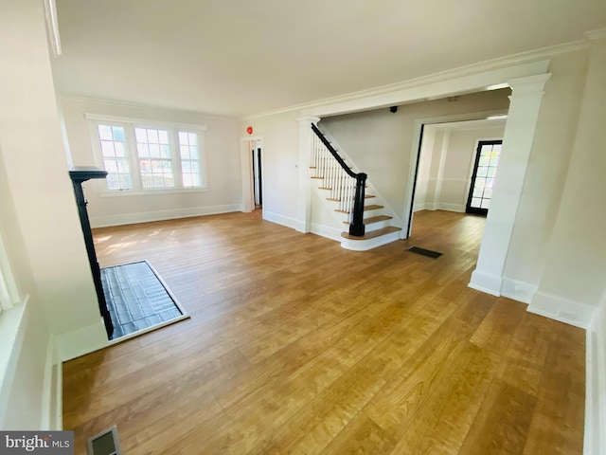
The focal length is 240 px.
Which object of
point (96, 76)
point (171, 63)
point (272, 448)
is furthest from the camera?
point (96, 76)

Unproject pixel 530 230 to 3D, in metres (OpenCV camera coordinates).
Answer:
(2.43, 0.04, 2.61)

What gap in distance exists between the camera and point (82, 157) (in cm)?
486

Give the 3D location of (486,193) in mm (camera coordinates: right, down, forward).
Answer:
(5633, -1034, 7523)

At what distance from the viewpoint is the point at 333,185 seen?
480 cm

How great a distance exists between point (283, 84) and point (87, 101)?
13.3 feet

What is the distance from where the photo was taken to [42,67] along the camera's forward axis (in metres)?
1.40

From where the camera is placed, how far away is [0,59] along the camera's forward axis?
4.28ft

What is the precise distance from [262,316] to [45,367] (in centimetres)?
145

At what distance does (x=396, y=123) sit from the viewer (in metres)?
4.64

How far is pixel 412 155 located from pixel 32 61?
15.5 ft

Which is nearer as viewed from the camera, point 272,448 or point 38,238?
point 272,448

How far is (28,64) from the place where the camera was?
1365mm

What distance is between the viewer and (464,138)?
25.1 feet

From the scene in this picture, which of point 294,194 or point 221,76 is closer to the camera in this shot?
point 221,76

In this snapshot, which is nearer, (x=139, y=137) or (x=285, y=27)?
(x=285, y=27)

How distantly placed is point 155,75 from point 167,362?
3498 mm

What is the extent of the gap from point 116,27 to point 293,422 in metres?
3.29

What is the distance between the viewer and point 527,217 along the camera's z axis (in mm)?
2609

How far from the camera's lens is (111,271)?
10.6ft

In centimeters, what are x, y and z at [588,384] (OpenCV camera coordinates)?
(194, 107, 167)

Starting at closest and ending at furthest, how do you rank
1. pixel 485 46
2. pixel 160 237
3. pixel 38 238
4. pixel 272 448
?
pixel 272 448, pixel 38 238, pixel 485 46, pixel 160 237

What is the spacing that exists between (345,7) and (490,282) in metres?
3.15
